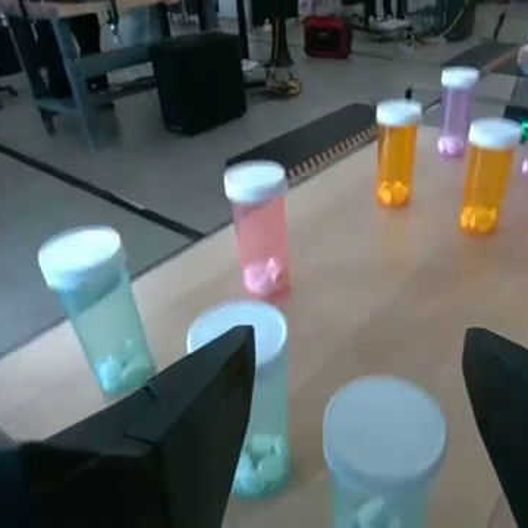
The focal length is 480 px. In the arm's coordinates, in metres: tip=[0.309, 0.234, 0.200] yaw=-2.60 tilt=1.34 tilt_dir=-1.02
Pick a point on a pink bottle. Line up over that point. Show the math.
Pink bottle: at (255, 178)
Where the gripper would land: (364, 514)
Offset right in the picture: about -0.041 m
Offset up in the picture: about 0.111 m
Picture right, in the arm's axes = (cos(yaw), sin(yaw)) = (cos(-2.60), sin(-2.60)) = (-0.857, -0.516)
Picture up, in the arm's axes = (-sin(yaw), cos(yaw)) = (0.516, -0.857)
Move = offset right * picture right + offset up * picture up = -0.041 * (-0.857, -0.516) + 0.111 * (0.516, -0.857) = (0.092, -0.074) m
Target = tip + move = (0.309, 0.234) + (0.092, -0.074) = (0.401, 0.160) m
Distance to move = sqrt(0.092^2 + (-0.074)^2) = 0.118 m
Lined up before moving (within 0.02 m)? 0.118 >= 0.02, so no
